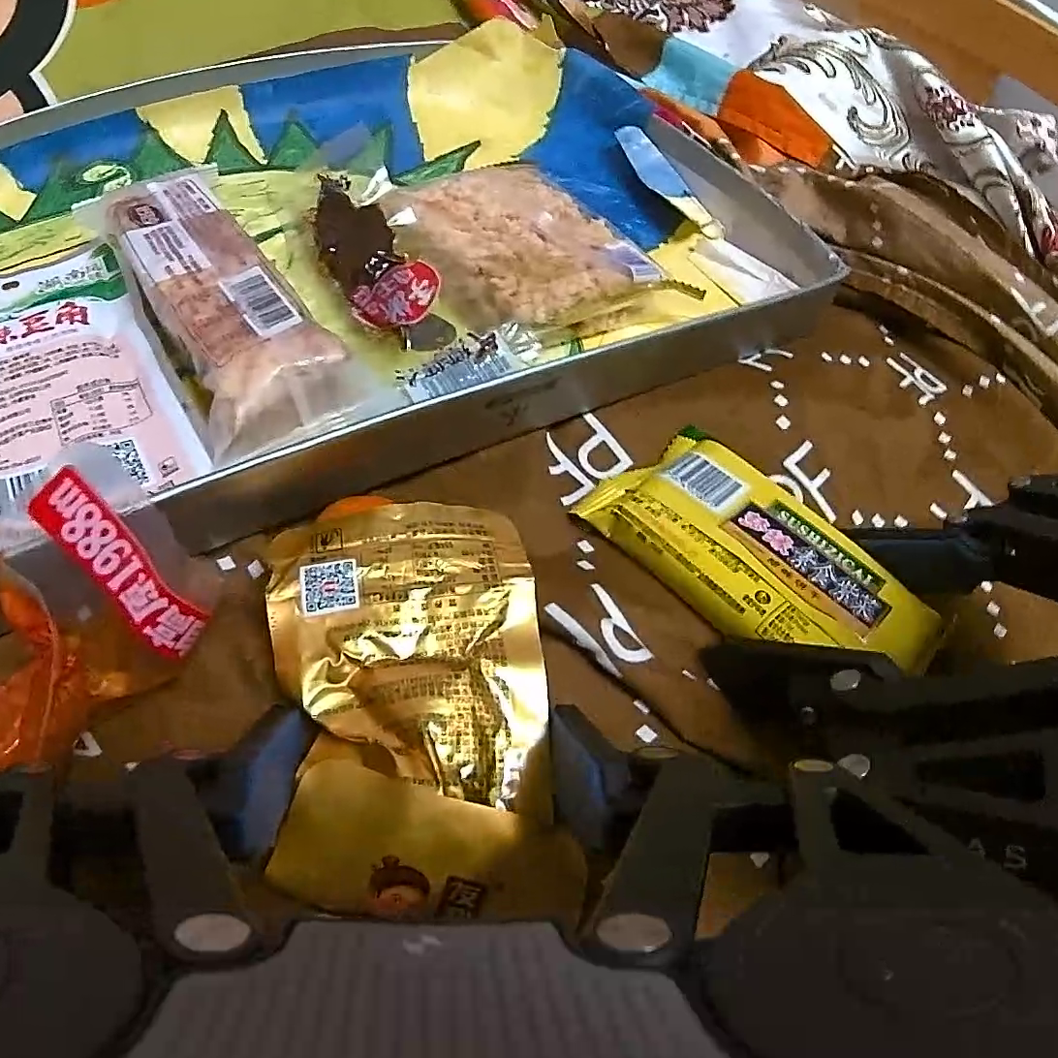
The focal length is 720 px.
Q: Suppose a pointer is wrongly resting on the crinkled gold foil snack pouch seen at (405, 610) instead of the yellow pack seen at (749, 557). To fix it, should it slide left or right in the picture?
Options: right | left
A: right
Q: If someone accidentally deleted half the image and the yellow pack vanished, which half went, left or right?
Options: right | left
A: right
